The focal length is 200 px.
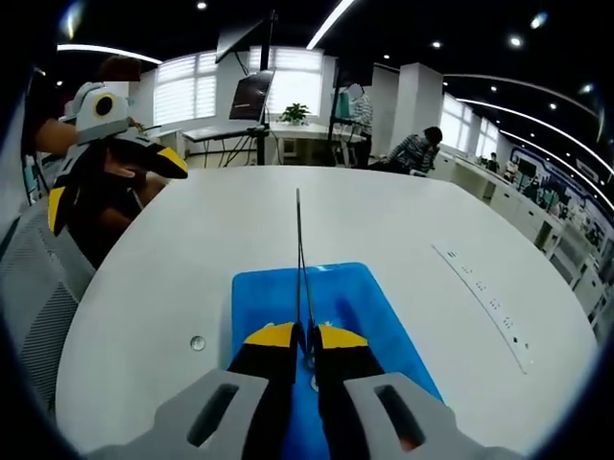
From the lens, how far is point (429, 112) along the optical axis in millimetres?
3062

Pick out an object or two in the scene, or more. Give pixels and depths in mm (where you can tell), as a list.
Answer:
- tweezers (298, 241)
- container (270, 307): 182 mm

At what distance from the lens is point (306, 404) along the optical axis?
4.55 inches

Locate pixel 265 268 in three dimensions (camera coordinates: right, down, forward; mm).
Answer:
(-54, 44, 246)

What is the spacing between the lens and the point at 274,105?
3.57 metres

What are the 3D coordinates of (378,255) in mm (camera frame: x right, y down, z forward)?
(104, 32, 288)

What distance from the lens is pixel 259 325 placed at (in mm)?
174

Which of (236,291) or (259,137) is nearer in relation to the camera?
(236,291)

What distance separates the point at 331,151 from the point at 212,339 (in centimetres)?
221.0

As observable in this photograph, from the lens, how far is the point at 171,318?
16.3cm

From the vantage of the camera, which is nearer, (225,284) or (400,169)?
(225,284)

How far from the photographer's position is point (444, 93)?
10.609ft

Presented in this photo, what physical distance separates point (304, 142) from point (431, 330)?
122.44 inches

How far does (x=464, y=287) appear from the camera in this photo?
236 mm

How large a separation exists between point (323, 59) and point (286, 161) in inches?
101.02

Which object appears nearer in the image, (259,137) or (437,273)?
(437,273)

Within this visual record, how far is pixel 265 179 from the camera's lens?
20.36 inches

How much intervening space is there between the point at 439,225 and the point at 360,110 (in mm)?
1636
